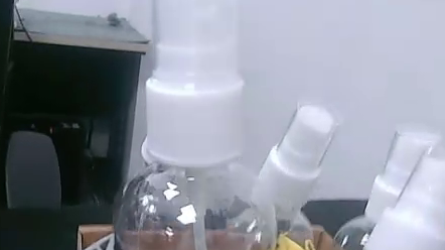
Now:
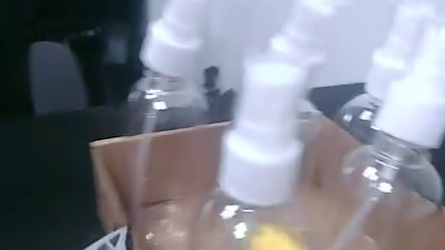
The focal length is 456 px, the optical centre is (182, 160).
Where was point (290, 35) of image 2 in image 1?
[289, 152]
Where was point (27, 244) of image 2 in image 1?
out of view
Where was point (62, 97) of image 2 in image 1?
[39, 188]
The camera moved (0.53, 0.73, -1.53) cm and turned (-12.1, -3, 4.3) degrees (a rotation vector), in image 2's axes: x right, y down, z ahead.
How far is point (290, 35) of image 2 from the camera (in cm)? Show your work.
Match in image 1: (289, 152)
Lens distortion: small
With the camera's turn undone = (289, 152) rotated by (12.1, 3, -4.3) degrees = (313, 44)
Shift in x = 313 - 290 = 23 px
Pixels from centre = 313 - 182 = 131 px
Depth = (focal length * move right - pixels from centre * move ahead) / shift = (456 * 0.53 - 131 * (-1.53)) / 23 = (241.68 - (-200.43)) / 23 = 442.11 / 23 = 19.2 cm
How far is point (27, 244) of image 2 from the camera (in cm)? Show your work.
Match in image 1: out of view, so can't triangulate
Depth by eye: about 27.4 cm
